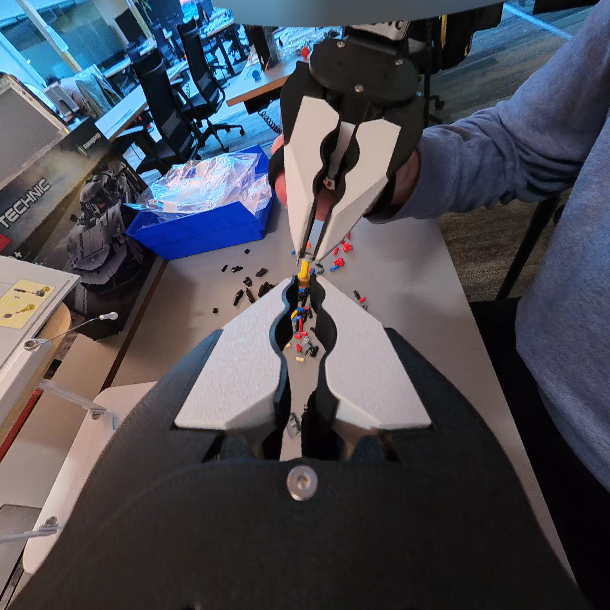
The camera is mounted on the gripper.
**Question:** How far away from the viewer does the spot at (x=25, y=46) sit? Answer in inches. Tell me briefly.
**Answer:** That's 178.8 inches.

**Question:** Depth estimate for the spot at (x=134, y=140), please. Answer in inches. Tell me briefly.
**Answer:** I'd say 80.5 inches.

**Question:** Camera distance of the spot at (x=463, y=44)? Answer in inches. Tell me briefly.
**Answer:** I'd estimate 58.2 inches.

**Question:** How much further from the lens than the spot at (x=593, y=199) is the spot at (x=123, y=217)? Answer in inches. Tell me briefly.
**Answer:** The spot at (x=123, y=217) is farther by 13.8 inches.

**Question:** The spot at (x=148, y=394) is how far from the camera? Answer in inches. Tell me briefly.
**Answer:** 2.8 inches, roughly.

